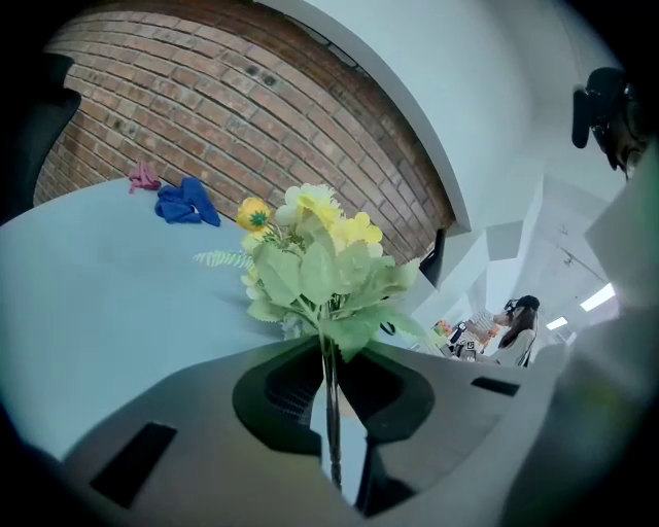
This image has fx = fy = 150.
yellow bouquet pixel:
(314,262)
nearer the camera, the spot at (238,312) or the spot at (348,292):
The spot at (348,292)
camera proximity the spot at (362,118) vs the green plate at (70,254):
Not visible
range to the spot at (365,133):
44.5 centimetres
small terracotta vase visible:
Nope
